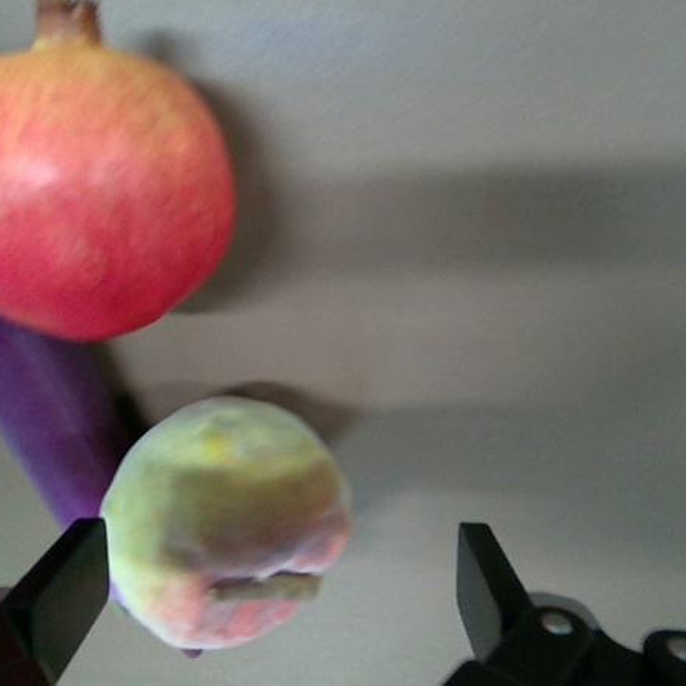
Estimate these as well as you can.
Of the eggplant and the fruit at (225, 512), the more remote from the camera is the eggplant.
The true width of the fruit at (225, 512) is 8 cm.
